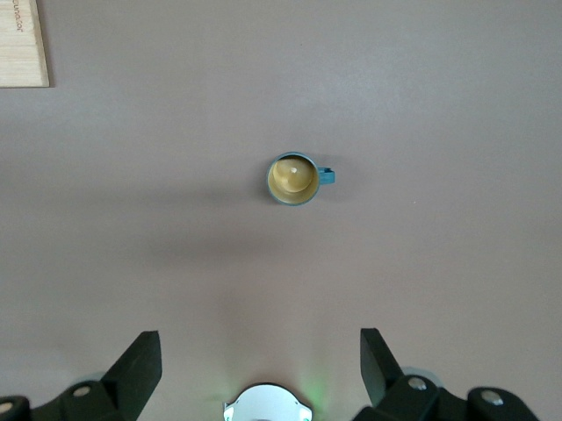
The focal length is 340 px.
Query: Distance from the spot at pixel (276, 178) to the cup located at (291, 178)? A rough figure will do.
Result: About 3 centimeters.
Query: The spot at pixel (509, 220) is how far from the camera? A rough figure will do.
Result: It's about 61 centimeters away.
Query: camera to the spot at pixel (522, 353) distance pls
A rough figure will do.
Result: It's about 67 centimeters away.
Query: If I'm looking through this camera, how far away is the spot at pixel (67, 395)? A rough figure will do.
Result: That's 10 centimeters.
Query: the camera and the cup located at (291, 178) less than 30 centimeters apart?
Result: No
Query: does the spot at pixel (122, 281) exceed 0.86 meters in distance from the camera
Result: No
